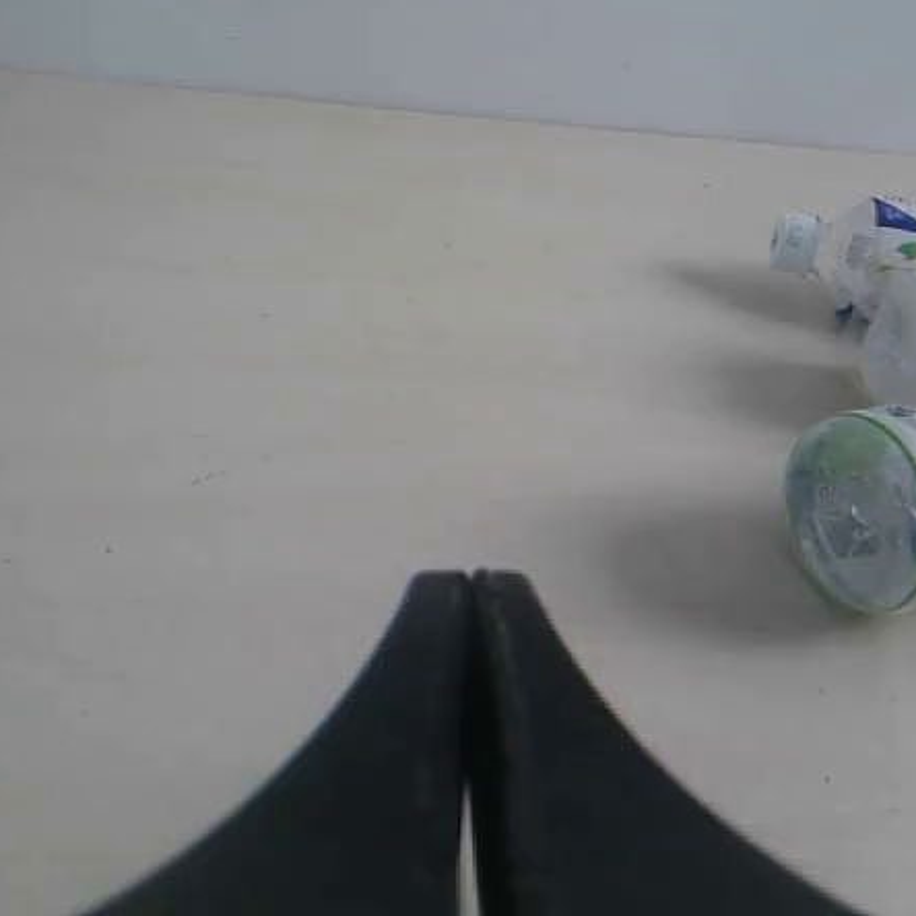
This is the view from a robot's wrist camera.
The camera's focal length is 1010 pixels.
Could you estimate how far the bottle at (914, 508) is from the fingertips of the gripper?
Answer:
238 mm
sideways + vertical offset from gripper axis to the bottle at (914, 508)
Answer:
right by 136 mm, down by 77 mm
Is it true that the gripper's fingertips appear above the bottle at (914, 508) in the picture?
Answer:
no
